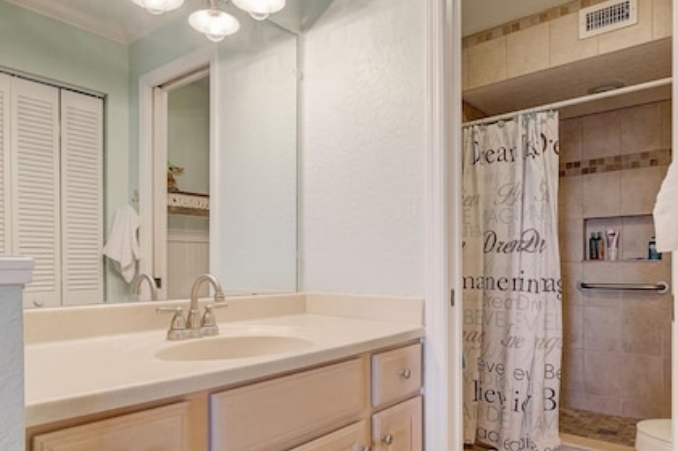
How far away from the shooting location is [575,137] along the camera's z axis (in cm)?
321

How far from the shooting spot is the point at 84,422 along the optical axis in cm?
68

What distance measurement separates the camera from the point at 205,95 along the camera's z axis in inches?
66.8

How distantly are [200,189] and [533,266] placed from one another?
5.78 feet

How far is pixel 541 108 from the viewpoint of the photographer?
2448 millimetres

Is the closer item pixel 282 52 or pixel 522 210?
pixel 282 52

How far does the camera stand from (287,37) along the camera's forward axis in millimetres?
1931

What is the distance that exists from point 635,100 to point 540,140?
867 millimetres

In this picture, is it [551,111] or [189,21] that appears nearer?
[189,21]

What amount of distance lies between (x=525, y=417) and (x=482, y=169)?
1.38 meters

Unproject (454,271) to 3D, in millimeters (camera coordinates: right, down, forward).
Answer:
(381, 155, 1508)

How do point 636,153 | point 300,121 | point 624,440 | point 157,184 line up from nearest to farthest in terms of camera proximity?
point 157,184
point 300,121
point 624,440
point 636,153

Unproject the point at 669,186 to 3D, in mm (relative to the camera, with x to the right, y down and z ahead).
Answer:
(736, -84, 1039)

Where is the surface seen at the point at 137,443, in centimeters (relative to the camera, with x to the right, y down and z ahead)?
(-33, 36, 73)

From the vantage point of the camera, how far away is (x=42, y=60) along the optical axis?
4.15 feet

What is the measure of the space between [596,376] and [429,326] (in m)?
2.17

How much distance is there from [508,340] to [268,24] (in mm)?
1967

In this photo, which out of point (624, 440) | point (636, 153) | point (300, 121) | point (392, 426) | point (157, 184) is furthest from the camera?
point (636, 153)

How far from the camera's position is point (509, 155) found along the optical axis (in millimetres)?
2565

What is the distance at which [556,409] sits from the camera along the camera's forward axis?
2354 mm

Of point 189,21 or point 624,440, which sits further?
point 624,440

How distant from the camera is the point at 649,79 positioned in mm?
2638

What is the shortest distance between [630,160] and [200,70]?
268 cm
